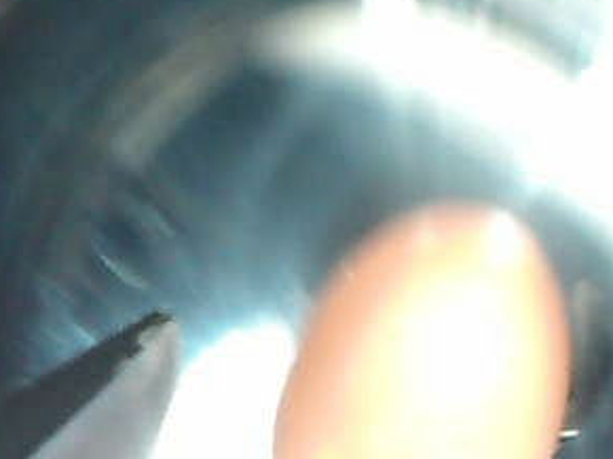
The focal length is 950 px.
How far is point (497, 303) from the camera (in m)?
0.166
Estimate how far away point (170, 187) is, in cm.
19.2
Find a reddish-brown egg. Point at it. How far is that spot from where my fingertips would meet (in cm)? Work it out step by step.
Where the fingertips would meet: at (428, 335), depth: about 13.4 cm
Reddish-brown egg: at (419, 398), depth: about 16.3 cm
Forward = object depth - fingertip depth = 16.3 - 13.4 = 2.9 cm
Right of the fingertips: about -0.2 cm
Down from the fingertips: about 1.6 cm
Distance = sqrt(forward^2 + right^2 + down^2) = sqrt(2.9^2 + (-0.2)^2 + 1.6^2) = 3.3 cm
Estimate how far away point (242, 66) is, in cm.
19.1
